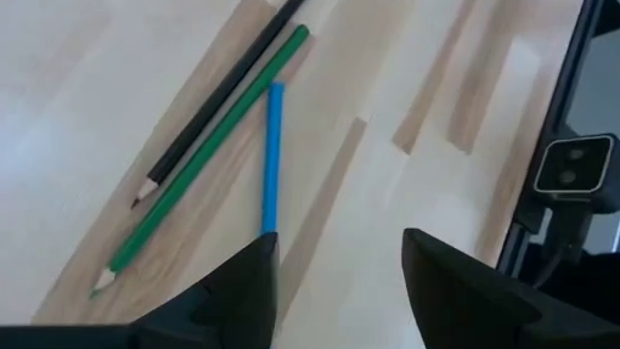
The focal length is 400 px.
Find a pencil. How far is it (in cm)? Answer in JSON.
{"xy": [133, 246], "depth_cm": 17.9}
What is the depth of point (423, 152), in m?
0.254
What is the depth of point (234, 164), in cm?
20.4
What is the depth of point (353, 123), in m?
0.235
